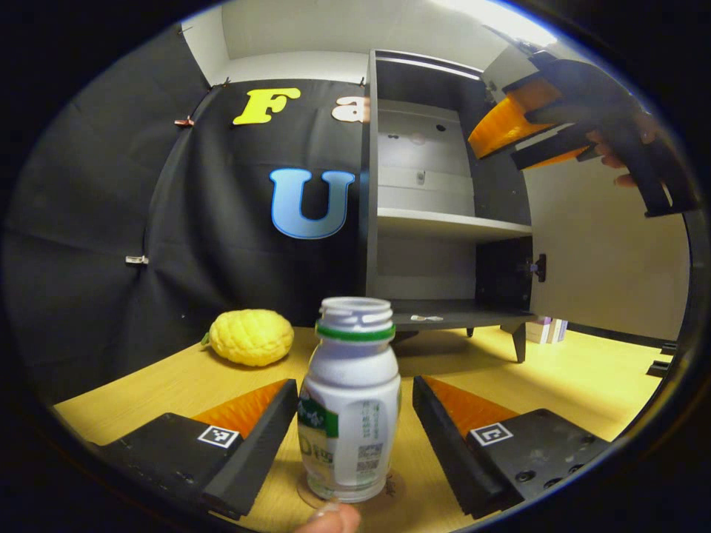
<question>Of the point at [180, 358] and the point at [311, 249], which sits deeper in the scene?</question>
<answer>The point at [311, 249]</answer>
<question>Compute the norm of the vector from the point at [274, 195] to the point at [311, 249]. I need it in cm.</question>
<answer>Approx. 26.6cm</answer>
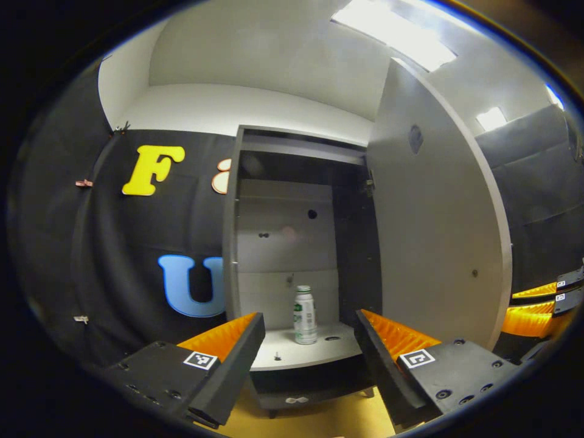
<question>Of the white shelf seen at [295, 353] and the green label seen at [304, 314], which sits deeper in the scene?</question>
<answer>The green label</answer>
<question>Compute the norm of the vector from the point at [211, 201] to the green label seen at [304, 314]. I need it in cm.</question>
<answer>Approx. 65.4cm</answer>
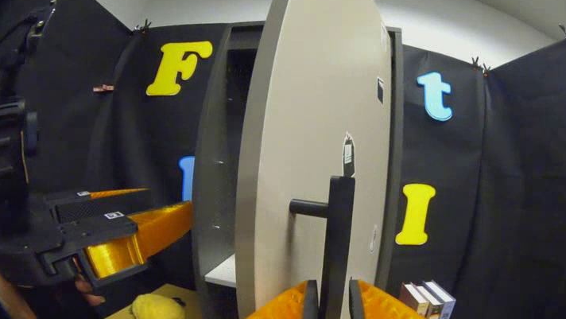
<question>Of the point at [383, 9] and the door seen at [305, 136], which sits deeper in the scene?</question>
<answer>The point at [383, 9]</answer>
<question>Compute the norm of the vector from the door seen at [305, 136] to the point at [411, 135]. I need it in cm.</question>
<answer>Approx. 93.4cm</answer>
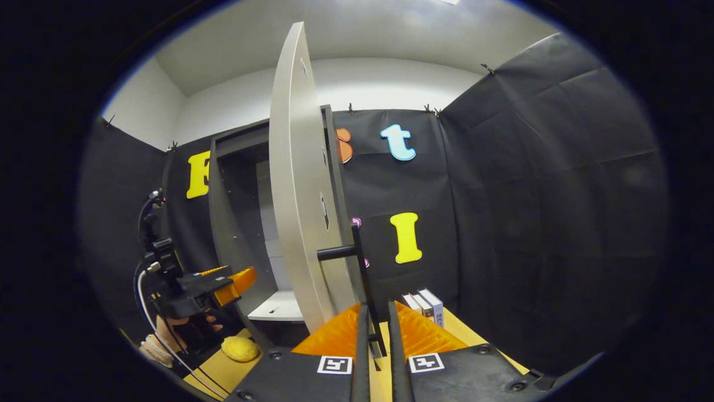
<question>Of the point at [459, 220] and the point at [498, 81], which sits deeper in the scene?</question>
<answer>The point at [459, 220]</answer>
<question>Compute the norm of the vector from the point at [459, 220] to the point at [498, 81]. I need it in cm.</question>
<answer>Approx. 85.9cm</answer>
